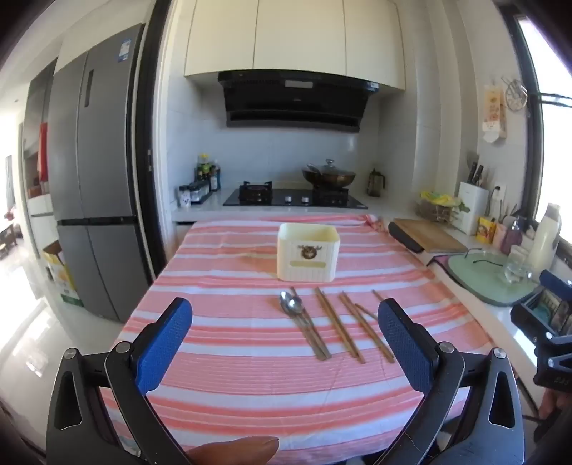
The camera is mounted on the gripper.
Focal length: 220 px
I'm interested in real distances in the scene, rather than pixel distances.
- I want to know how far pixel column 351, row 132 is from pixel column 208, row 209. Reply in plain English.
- Approximately 1.112 meters.
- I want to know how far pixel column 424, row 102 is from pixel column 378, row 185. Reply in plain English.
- Approximately 0.673 meters.
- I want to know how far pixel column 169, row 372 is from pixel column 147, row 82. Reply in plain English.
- Approximately 1.054 meters.
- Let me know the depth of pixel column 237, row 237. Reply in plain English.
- That's 0.849 meters.
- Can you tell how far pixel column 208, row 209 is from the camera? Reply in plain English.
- Around 1.009 meters.
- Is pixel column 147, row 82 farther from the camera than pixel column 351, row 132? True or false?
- false
